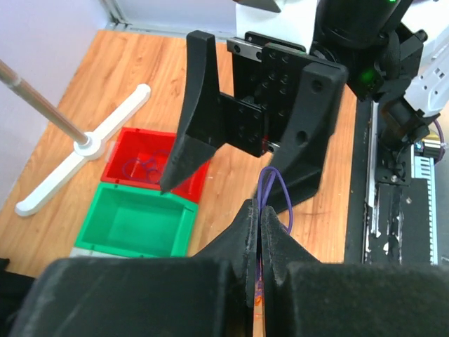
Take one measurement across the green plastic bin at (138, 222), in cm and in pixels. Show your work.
True size ≈ 18.3 cm
Opposite edges: (87, 214), (191, 233)
Size in the image = √((191 - 87)² + (233 - 214)²) = 106 px
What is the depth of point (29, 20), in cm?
62.4
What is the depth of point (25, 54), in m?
0.626
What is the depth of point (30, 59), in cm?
64.0
